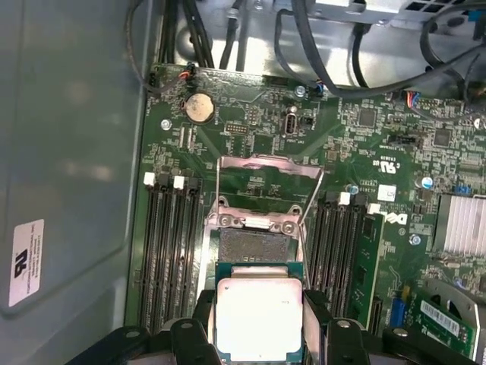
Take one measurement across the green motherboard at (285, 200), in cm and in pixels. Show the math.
True size ≈ 22.9 cm
Edges: (136, 200), (439, 201)
Size in pixels = √((439 − 136)² + (201 − 200)²) = 303 px
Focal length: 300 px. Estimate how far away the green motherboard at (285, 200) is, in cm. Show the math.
Distance = focal length × true size ÷ size in pixels = 300 × 22.9 ÷ 303 = 22.7 cm
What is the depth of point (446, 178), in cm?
22.5
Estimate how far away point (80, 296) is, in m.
0.16
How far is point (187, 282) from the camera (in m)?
0.23
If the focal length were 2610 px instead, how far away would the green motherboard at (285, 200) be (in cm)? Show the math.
Distance = focal length × true size ÷ size in pixels = 2610 × 22.9 ÷ 303 = 197.3 cm
